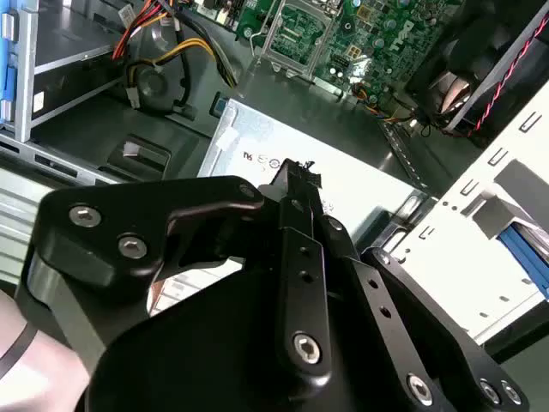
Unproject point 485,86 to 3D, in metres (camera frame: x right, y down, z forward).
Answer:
(0.112, -0.062, 0.177)

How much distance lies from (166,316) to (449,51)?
0.257 m

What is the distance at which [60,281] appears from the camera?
0.230 ft

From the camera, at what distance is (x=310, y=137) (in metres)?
0.201

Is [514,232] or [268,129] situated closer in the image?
[268,129]

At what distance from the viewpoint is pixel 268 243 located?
113 mm

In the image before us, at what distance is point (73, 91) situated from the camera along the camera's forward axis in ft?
0.823

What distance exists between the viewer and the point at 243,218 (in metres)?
0.108

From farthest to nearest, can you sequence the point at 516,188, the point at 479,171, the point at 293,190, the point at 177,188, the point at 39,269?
the point at 516,188
the point at 479,171
the point at 293,190
the point at 177,188
the point at 39,269

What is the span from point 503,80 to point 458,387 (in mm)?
153

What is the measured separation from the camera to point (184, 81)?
334 mm

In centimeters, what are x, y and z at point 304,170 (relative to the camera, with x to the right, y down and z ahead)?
(1.5, -1.6, 16.1)

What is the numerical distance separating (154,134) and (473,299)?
0.478m

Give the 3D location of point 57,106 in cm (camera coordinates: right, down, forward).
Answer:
(-15.3, -6.9, 23.7)

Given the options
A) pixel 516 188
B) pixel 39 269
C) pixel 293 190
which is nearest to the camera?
pixel 39 269

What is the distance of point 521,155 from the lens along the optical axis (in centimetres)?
35.5

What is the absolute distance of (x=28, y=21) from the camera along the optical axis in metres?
0.170

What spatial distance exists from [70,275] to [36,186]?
7.33 inches

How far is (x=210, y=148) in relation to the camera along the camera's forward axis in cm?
20.8

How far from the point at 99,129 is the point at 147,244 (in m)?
0.234

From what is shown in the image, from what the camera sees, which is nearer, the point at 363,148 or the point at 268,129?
the point at 268,129

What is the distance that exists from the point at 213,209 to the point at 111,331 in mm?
43

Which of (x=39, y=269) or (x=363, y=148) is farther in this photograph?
(x=363, y=148)
